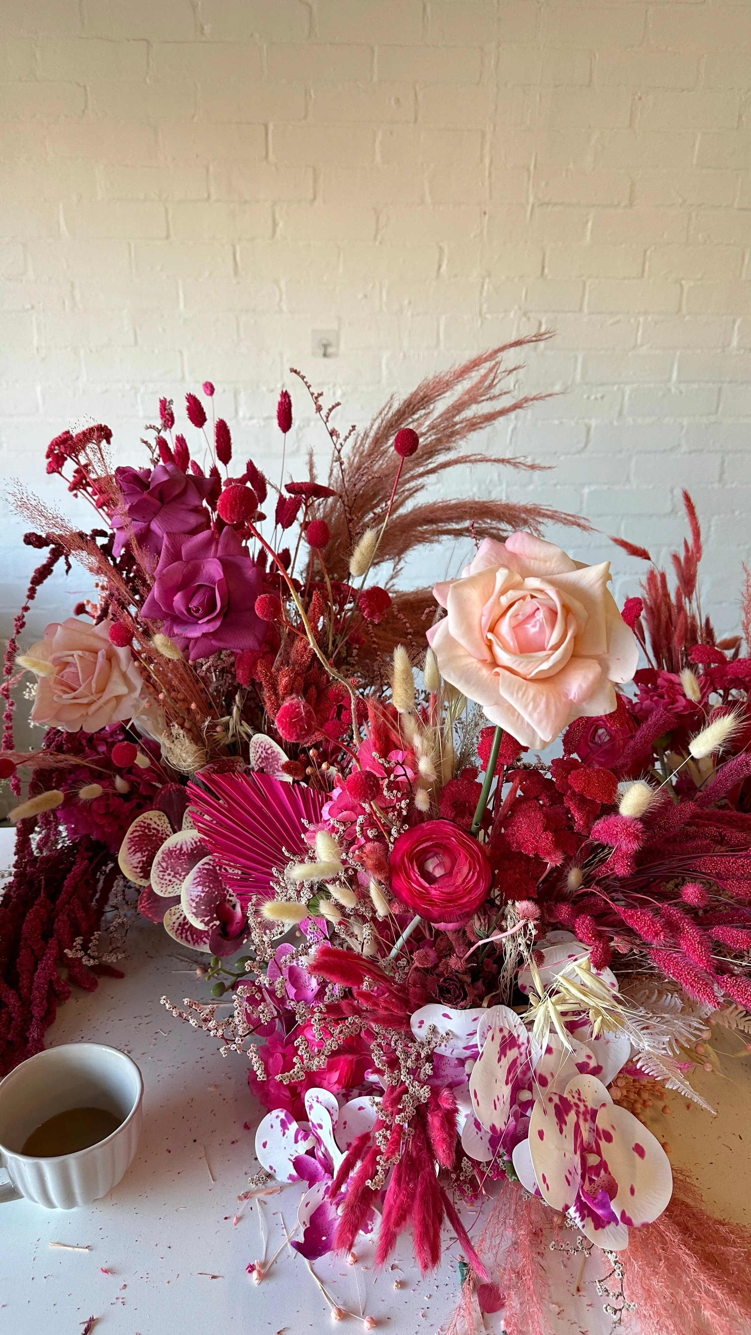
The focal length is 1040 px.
the peach rose located at (532,637)-to-dyed pink palm spear located at (253,825) depth gap (centimetres): 14.7
the spot at pixel (97,1066)-to-spot at pixel (64,669) depth gap (centimetres): 10.7
the magenta rose located at (207,594) depth (from camera) (centimetres): 72.0
Euclidean distance the dyed pink palm spear located at (253,825) to the peach rose located at (532,637) (centimetres): 24.1
the spot at pixel (473,746) range from camera (centimetres): 65.5
the spot at pixel (259,842) distance from viewpoint (centimetres): 65.5
dist the magenta rose located at (207,594) to the spot at pixel (259,842) (centimetres): 17.8
measured distance the spot at pixel (473,746) to the spot at pixel (97,1066) (centimetres): 31.6
